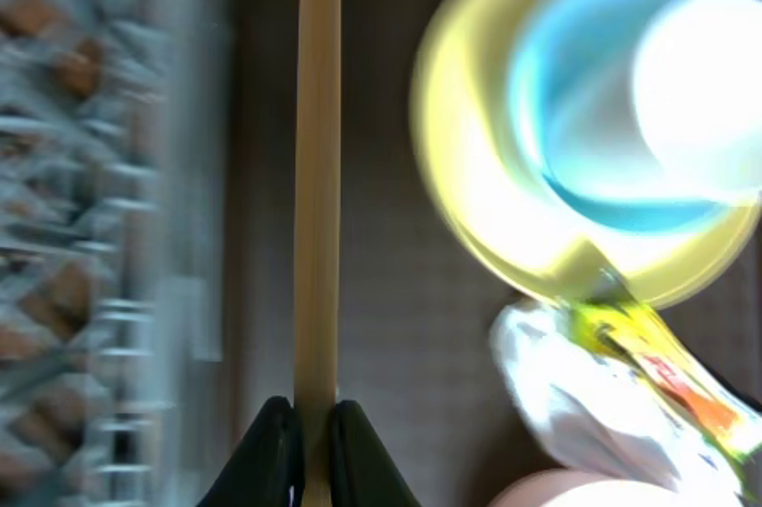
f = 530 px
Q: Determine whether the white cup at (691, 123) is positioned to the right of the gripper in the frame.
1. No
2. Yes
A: 2
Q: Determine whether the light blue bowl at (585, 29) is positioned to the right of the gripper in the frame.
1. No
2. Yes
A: 2
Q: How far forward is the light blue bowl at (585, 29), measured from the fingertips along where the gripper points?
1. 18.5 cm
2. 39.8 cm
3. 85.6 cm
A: 1
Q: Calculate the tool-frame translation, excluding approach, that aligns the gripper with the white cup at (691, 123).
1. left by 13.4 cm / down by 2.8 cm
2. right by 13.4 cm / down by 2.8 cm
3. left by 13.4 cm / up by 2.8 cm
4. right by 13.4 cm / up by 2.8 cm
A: 4
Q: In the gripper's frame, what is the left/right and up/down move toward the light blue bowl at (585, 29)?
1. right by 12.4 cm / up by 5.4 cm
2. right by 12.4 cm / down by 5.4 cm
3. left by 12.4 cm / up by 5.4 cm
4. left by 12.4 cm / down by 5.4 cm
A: 1
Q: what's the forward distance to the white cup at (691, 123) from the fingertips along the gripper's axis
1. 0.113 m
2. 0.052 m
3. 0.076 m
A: 1
